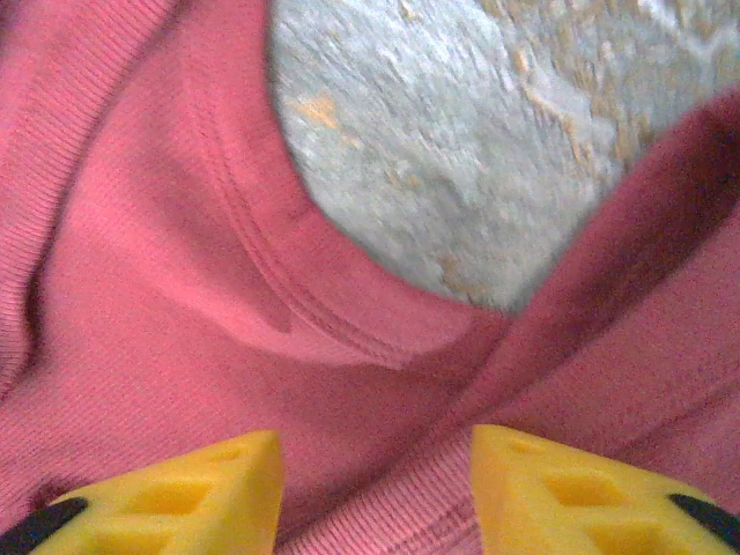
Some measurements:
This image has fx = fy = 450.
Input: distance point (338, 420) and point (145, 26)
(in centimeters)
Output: 10.6 cm
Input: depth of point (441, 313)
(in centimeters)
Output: 10.6 cm
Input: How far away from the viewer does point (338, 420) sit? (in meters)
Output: 0.111 m
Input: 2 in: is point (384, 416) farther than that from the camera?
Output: yes
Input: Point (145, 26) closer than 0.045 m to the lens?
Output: no
